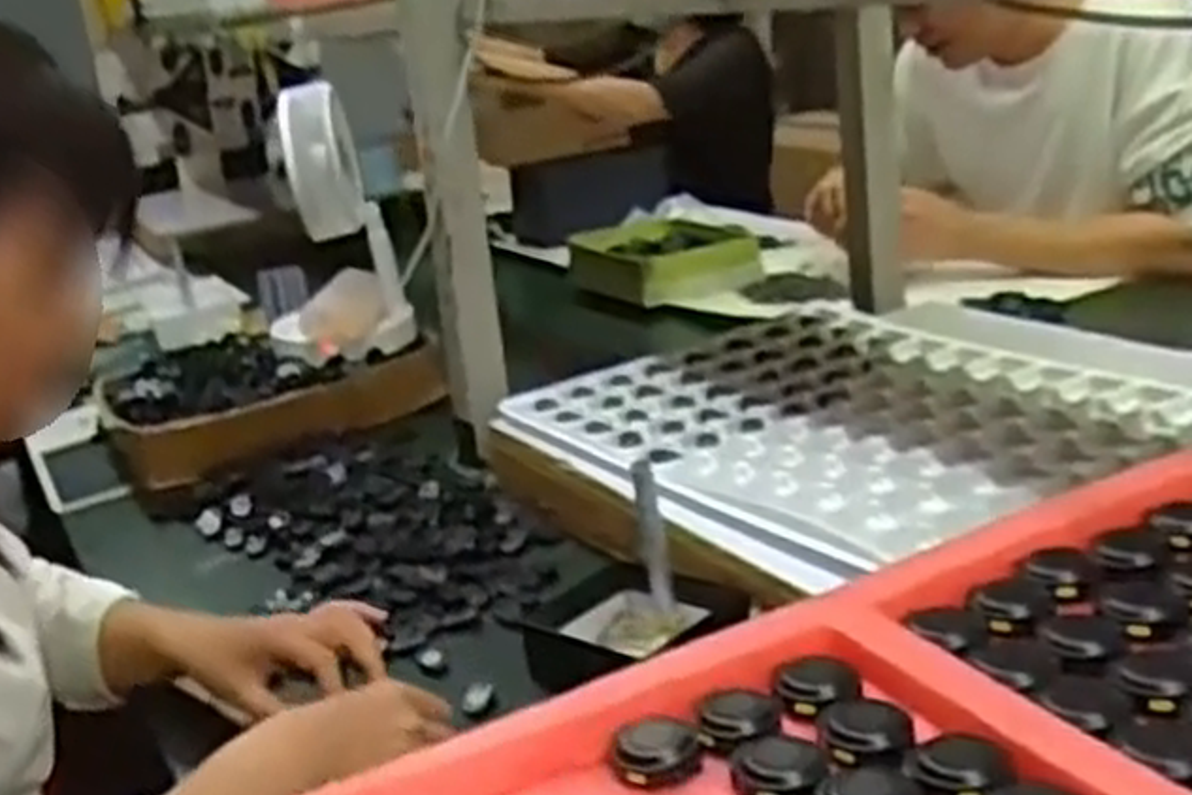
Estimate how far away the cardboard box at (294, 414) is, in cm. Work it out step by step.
Edge pixels: (108, 440), (446, 390)
True size ≈ 37.5 cm
Apparent size = √((446 − 108)² + (440 − 390)²) = 342 px
Focal length ≈ 1410 px
Distance from the camera = focal length × true size ÷ apparent size = 1410 × 37.5 ÷ 342 = 154.6 cm
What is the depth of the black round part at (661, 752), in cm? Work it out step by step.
Edge pixels: (608, 752), (703, 752)
True size ≈ 3.3 cm
Apparent size = 703 − 608 = 95 px
Distance from the camera = focal length × true size ÷ apparent size = 1410 × 3.3 ÷ 95 = 49.0 cm
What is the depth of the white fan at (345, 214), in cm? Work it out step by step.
Edge pixels: (298, 84), (384, 353)
True size ≈ 30.7 cm
Apparent size = √((384 − 298)² + (353 − 84)²) = 282 px
Distance from the camera = focal length × true size ÷ apparent size = 1410 × 30.7 ÷ 282 = 153.5 cm
